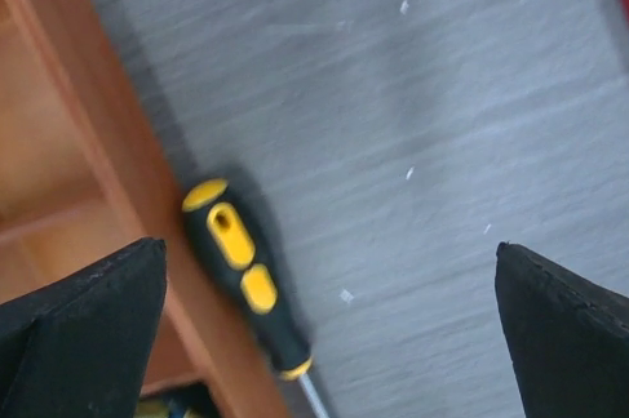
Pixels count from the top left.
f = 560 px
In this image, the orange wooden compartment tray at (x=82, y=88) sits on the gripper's left.
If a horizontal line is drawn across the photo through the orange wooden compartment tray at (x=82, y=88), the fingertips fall below it.
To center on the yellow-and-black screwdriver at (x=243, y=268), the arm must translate left.
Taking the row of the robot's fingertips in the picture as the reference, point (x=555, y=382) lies below it.
